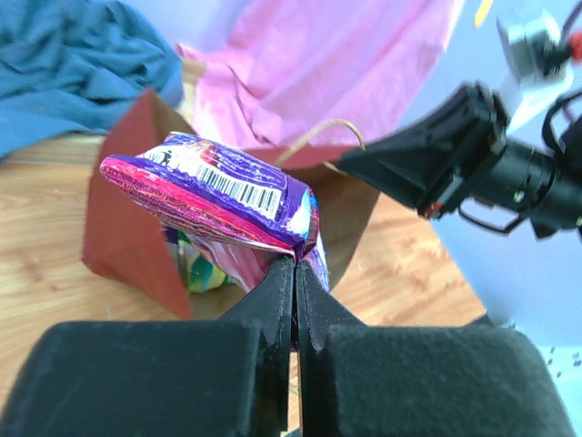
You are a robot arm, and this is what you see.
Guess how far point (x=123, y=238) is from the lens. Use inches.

It's about 12.3 inches away.

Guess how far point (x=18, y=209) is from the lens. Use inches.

It's about 17.1 inches away.

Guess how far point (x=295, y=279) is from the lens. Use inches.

It's about 4.6 inches away.

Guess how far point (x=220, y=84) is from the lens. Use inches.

It's about 28.3 inches away.

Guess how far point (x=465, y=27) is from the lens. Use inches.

It's about 31.5 inches away.

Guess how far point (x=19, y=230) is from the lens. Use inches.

It's about 16.6 inches away.

